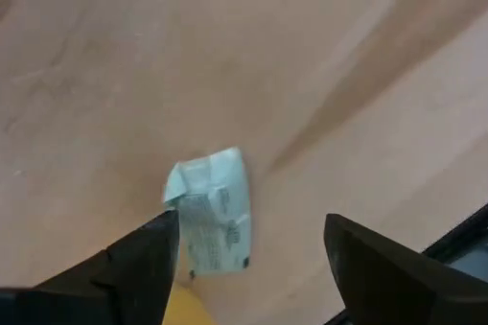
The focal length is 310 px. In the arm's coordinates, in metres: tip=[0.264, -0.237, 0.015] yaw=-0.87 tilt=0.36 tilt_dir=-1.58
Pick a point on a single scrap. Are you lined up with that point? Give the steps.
Single scrap: pixel (211, 216)
Spot straight below the gripper: (244, 204)
Offset right in the image ≈ -0.013 m
Offset up in the image ≈ 0.000 m
Image right, in the arm's axes = (cos(yaw), sin(yaw)) = (cos(-0.87), sin(-0.87)) = (0.645, -0.764)
Image up, in the arm's axes = (-sin(yaw), cos(yaw)) = (0.764, 0.645)
Move = offset right × image right + offset up × image up = -0.013 × (0.645, -0.764) + 0.000 × (0.764, 0.645) = (-0.008, 0.010) m
Goal = tip + move = (0.264, -0.237) + (-0.008, 0.010) = (0.256, -0.227) m
Distance to move = √((-0.008)² + 0.010²) = 0.013 m
Lined up (within 0.02 m)? 0.013 < 0.02, so yes
